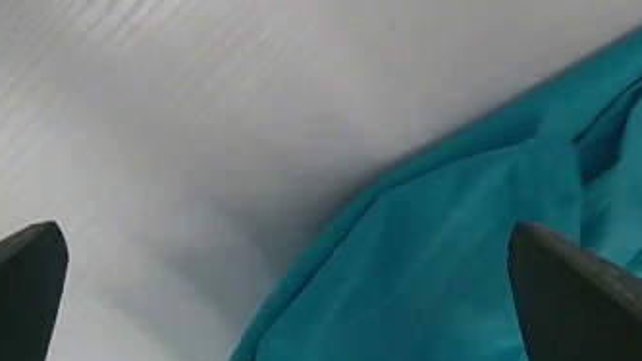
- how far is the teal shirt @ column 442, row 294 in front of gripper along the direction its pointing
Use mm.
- 70mm in the pointing direction.
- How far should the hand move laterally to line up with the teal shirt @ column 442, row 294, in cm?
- Roughly 6.3cm to the right for the teal shirt @ column 442, row 294.
